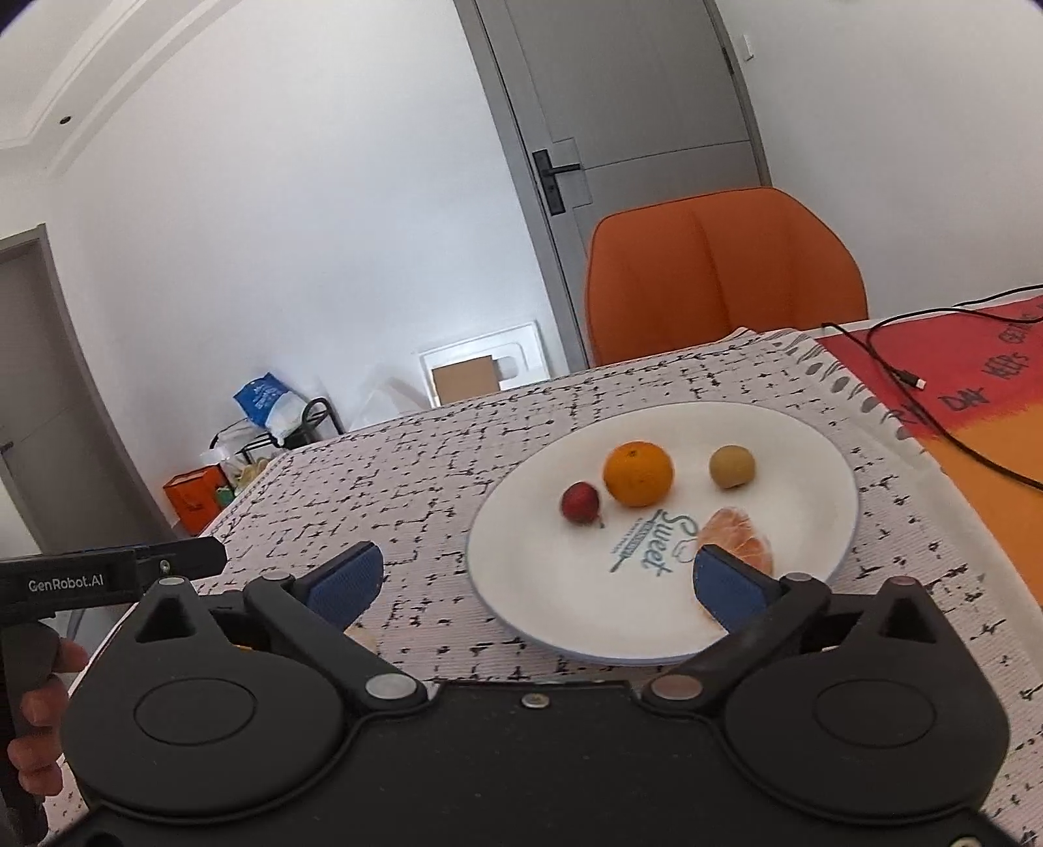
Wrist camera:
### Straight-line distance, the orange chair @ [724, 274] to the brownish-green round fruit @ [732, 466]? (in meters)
0.581 meters or so.

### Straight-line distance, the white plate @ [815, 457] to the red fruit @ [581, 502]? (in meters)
0.138 meters or so.

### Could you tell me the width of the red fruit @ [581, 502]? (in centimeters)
2.4 centimeters or so.

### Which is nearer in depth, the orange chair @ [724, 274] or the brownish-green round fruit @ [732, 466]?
The brownish-green round fruit sits closer.

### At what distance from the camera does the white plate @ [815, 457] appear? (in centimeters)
I'd estimate 23.2 centimeters.

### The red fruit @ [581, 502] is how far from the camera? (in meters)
0.283 meters.

